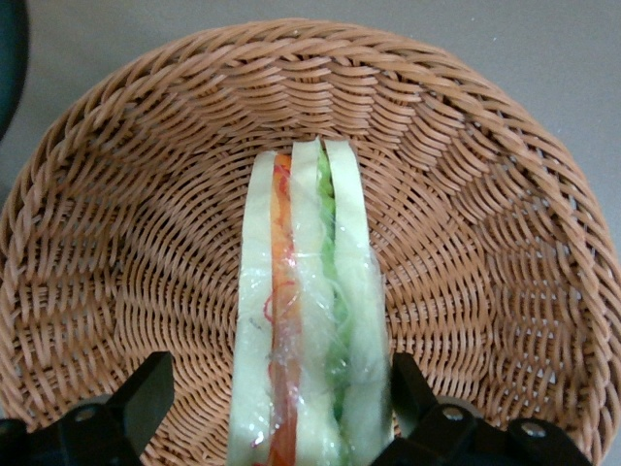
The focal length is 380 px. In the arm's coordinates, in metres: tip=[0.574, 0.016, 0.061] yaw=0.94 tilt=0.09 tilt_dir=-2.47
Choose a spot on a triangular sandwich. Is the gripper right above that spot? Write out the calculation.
Triangular sandwich: pixel (306, 321)
Spot straight below the gripper: (285, 358)
Offset right in the picture ≈ 0.012 m
Offset up in the picture ≈ 0.029 m
Picture right, in the arm's axes = (cos(yaw), sin(yaw)) = (cos(0.94), sin(0.94)) = (0.590, 0.808)
Picture up, in the arm's axes = (-sin(yaw), cos(yaw)) = (-0.808, 0.590)
Move = offset right * picture right + offset up * picture up = 0.012 * (0.590, 0.808) + 0.029 * (-0.808, 0.590) = (-0.016, 0.027) m
Goal = tip + move = (0.574, 0.016) + (-0.016, 0.027) = (0.558, 0.043) m
Distance to move = sqrt((-0.016)^2 + 0.027^2) = 0.031 m
Lined up (within 0.02 m)? 0.031 >= 0.02, so no
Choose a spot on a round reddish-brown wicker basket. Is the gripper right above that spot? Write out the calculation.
Round reddish-brown wicker basket: pixel (465, 194)
Spot straight below the gripper: (285, 358)
Offset right in the picture ≈ 0.084 m
Offset up in the picture ≈ 0.069 m
Picture right, in the arm's axes = (cos(yaw), sin(yaw)) = (cos(0.94), sin(0.94)) = (0.590, 0.808)
Picture up, in the arm's axes = (-sin(yaw), cos(yaw)) = (-0.808, 0.590)
Move = offset right * picture right + offset up * picture up = 0.084 * (0.590, 0.808) + 0.069 * (-0.808, 0.590) = (-0.006, 0.109) m
Goal = tip + move = (0.574, 0.016) + (-0.006, 0.109) = (0.568, 0.125) m
Distance to move = sqrt((-0.006)^2 + 0.109^2) = 0.109 m
Lined up (within 0.02 m)? 0.109 >= 0.02, so no
